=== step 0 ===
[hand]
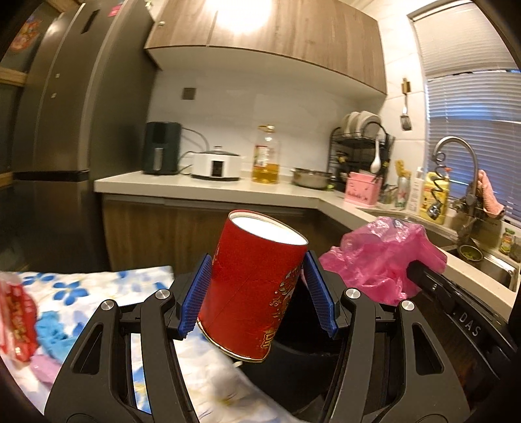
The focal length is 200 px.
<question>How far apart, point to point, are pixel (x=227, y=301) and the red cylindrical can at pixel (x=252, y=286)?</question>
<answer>around 1.9 cm</answer>
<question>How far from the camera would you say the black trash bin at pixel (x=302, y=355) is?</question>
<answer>around 17.8 cm</answer>
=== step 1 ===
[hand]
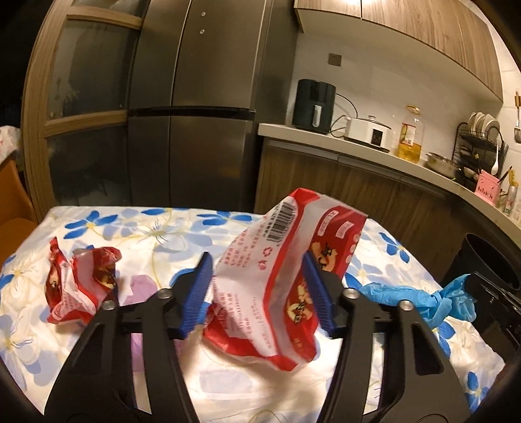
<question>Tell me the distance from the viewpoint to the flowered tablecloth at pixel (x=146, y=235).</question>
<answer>around 25.7 cm</answer>
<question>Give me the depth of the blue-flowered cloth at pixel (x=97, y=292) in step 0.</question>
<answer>around 28.2 cm</answer>
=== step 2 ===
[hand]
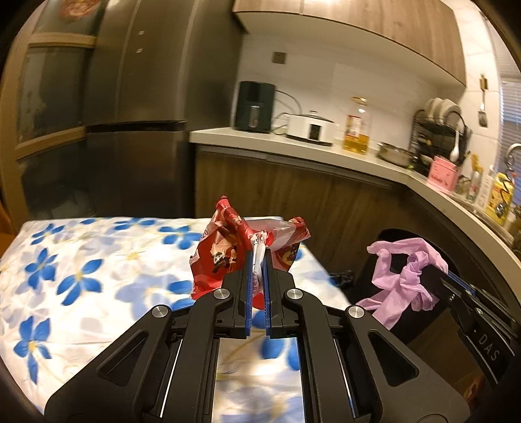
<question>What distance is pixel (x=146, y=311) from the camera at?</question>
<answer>around 20.4 cm</answer>
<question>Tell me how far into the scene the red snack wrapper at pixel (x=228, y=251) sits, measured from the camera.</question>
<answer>around 14.0 cm</answer>
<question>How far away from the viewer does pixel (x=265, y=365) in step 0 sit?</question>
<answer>around 21.1 cm</answer>
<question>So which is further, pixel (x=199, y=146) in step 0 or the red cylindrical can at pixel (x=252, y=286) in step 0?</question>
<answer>pixel (x=199, y=146) in step 0</answer>
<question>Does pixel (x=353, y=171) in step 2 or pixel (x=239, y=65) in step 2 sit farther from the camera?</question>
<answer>pixel (x=239, y=65) in step 2</answer>
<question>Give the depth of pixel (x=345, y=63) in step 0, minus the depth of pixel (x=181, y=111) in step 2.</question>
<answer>21.0 cm</answer>
